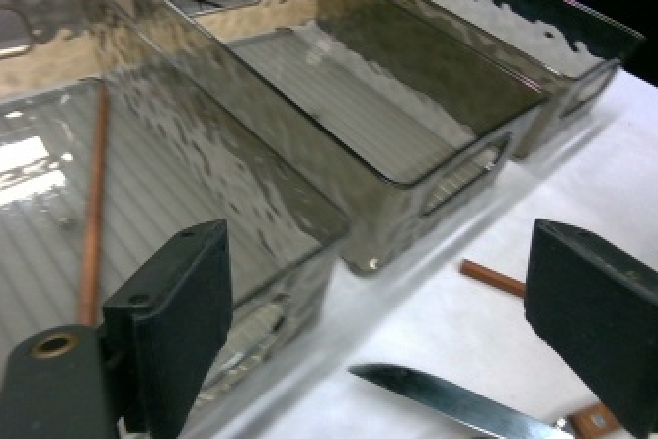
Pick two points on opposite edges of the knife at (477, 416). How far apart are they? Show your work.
True span ≈ 1.4 cm
Opposite edges: (473, 427), (485, 398)
Span in the image = √((485 - 473)² + (427 - 398)²) = 31 px
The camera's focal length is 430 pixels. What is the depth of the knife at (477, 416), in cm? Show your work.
Depth = focal length · true span / span in the image = 430 · 1.4 / 31 = 19.4 cm
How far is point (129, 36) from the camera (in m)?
0.248
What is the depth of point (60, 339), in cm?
6.3
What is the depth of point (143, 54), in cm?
24.5
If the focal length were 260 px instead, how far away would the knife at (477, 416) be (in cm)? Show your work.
Depth = focal length · true span / span in the image = 260 · 1.4 / 31 = 11.7 cm
